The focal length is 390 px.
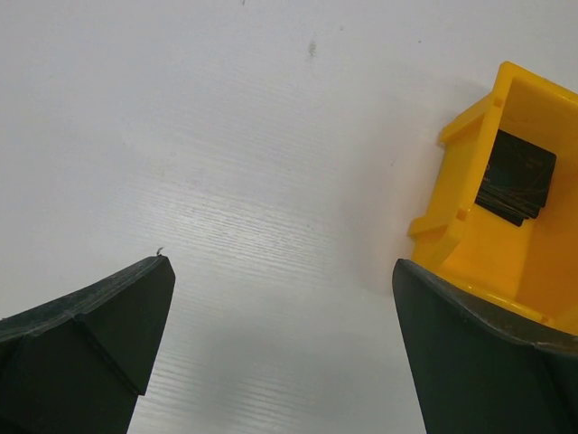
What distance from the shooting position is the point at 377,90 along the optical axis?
1.160 ft

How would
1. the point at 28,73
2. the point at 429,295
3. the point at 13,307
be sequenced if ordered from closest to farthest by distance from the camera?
1. the point at 429,295
2. the point at 13,307
3. the point at 28,73

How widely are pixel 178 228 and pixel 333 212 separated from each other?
0.416 ft

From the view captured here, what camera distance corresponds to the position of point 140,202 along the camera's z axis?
0.311 m

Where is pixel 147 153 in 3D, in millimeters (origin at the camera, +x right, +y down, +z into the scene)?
(-115, -51, 319)

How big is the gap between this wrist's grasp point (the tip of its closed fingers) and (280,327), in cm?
17.2

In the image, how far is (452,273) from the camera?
0.324 m

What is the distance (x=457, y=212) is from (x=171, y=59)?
261mm

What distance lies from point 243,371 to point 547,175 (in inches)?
12.02

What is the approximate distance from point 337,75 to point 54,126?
0.240m

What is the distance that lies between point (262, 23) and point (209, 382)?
0.306m

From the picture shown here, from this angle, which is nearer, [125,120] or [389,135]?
[125,120]

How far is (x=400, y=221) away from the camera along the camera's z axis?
1.098 ft

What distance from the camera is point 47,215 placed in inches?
11.83

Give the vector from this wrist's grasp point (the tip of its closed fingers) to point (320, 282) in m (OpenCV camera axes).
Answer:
(0.028, 0.035, 0.168)

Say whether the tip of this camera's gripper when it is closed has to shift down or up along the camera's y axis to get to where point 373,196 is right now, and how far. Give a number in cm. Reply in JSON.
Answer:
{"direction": "up", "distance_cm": 3.6}

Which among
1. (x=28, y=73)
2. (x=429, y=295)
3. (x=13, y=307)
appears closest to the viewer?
(x=429, y=295)

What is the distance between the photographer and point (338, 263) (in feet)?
1.056

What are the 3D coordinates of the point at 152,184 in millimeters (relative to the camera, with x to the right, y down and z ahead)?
(-109, -25, 314)

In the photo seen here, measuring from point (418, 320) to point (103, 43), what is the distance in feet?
1.113

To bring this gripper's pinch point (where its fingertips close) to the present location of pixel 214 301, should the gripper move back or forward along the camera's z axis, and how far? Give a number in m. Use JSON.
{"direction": "forward", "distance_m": 0.155}

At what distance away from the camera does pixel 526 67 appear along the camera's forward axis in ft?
1.239

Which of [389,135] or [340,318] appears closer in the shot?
[340,318]

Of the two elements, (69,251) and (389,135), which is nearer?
(69,251)

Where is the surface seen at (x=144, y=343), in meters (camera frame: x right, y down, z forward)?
(-0.046, 0.040, 0.123)

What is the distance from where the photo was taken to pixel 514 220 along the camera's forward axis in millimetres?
338

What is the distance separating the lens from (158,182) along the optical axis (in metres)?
0.316
